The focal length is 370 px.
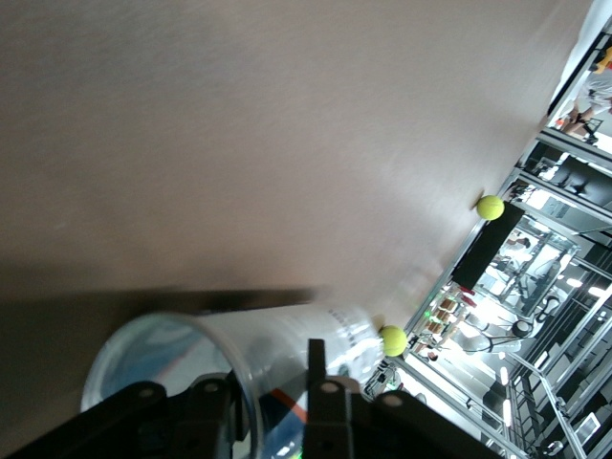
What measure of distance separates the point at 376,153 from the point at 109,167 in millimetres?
177

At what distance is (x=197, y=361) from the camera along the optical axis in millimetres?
162

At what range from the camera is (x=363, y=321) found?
24.7 cm

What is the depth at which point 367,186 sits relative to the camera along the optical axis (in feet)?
0.868

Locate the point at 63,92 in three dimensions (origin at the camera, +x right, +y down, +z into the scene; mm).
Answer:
(-54, -31, 80)

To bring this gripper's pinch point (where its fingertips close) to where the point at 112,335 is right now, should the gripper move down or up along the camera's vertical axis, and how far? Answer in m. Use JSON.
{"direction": "up", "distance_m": 0.025}

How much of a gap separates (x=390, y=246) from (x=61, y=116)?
0.386 m

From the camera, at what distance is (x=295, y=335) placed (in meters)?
0.168

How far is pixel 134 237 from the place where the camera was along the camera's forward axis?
0.119 m

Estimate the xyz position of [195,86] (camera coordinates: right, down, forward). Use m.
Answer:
(-0.033, -0.042, 0.106)

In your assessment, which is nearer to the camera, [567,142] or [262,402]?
[262,402]

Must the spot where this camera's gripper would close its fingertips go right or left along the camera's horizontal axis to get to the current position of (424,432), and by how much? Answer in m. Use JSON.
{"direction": "right", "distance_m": 0.041}

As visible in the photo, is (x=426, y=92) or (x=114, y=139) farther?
(x=426, y=92)

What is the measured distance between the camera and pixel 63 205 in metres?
0.094

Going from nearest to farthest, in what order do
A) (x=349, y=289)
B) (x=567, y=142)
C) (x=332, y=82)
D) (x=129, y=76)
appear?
1. (x=129, y=76)
2. (x=332, y=82)
3. (x=349, y=289)
4. (x=567, y=142)

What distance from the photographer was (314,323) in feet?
0.632

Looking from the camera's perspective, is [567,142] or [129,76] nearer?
[129,76]

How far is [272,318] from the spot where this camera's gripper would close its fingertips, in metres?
0.025

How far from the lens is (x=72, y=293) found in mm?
111

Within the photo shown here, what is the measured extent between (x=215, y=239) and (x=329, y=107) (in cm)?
7.8

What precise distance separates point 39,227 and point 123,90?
0.132 ft

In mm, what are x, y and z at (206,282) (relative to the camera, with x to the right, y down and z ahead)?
(-46, 22, 167)

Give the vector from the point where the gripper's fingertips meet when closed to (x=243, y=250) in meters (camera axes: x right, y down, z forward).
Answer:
(-0.021, -0.054, 0.013)

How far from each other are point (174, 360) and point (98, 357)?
31mm

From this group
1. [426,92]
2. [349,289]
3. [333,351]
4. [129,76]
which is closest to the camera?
[129,76]

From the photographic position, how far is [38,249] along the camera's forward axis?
3.75 inches

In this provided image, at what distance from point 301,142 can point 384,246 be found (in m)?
0.267
